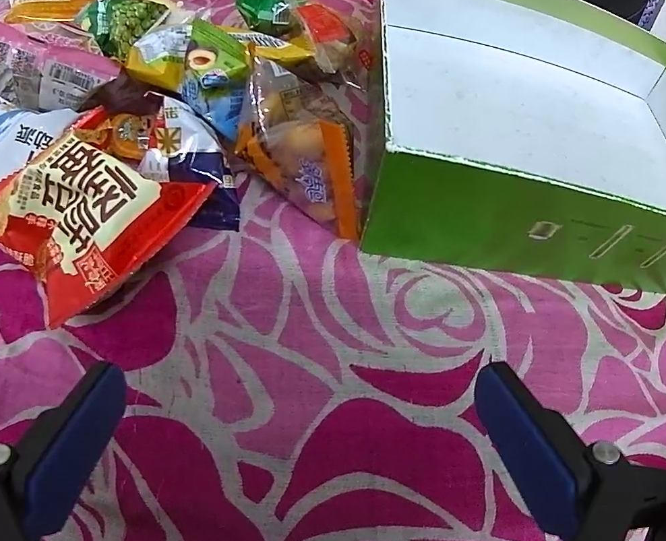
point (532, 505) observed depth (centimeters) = 7.3
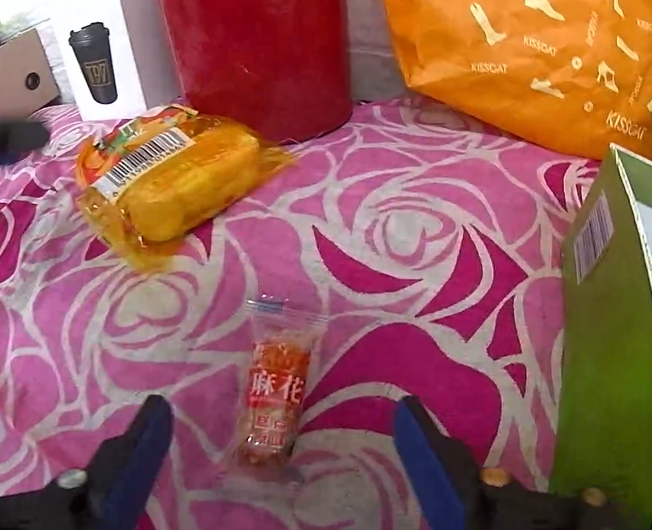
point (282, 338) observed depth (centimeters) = 15.1
